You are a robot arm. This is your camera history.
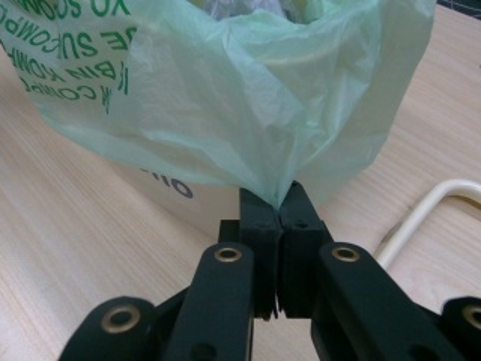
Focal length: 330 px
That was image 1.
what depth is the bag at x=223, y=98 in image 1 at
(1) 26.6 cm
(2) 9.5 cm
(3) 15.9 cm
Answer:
2
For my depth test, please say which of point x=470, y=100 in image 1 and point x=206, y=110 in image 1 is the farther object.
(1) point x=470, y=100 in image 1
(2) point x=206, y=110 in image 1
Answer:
1
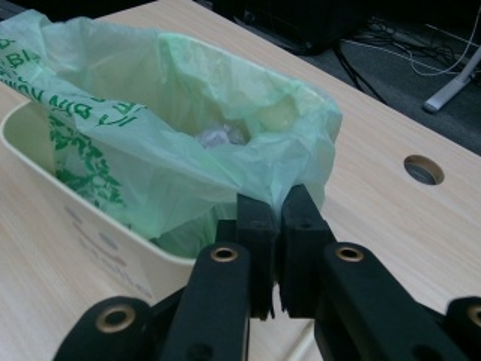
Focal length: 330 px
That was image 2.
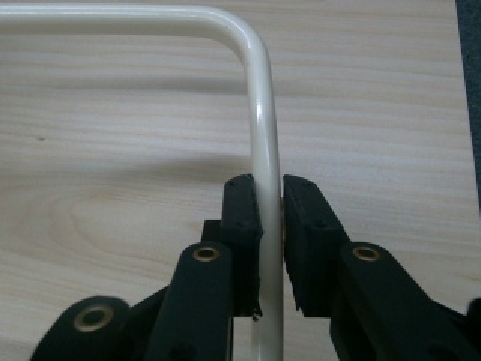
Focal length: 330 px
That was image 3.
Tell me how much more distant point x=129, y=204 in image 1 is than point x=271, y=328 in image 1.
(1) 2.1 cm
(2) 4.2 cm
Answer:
2
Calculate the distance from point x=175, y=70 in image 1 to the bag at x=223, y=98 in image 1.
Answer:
1.9 cm
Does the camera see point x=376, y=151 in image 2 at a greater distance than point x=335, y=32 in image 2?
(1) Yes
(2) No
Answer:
2
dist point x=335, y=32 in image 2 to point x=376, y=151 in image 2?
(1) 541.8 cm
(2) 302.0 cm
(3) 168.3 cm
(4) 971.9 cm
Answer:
3
